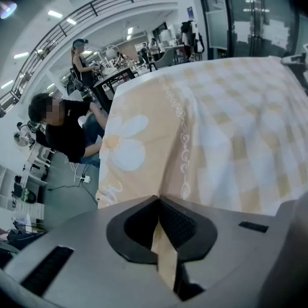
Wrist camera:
Out of the point at x=120, y=99 and the point at x=85, y=199, which one is the farther away?
point at x=85, y=199
Give the depth of the point at x=228, y=86 relative to the camera. Report lengths in centimetres. A rough figure will do.
20
Is the distance from the camera to the point at x=131, y=85 smaller than the distance from the camera to the point at x=230, y=104?
No
Find which of the point at x=141, y=85 and the point at x=221, y=96 lies farther from the camera.
point at x=141, y=85
Compute the norm of the vector from the point at x=131, y=85 to the point at x=85, y=199. Report lengths in centimetres. A rough figure will do.
144
What is the distance between the point at x=221, y=96 and the point at x=230, y=104, measured point to point (centimetres)? A rough figure will do.
4
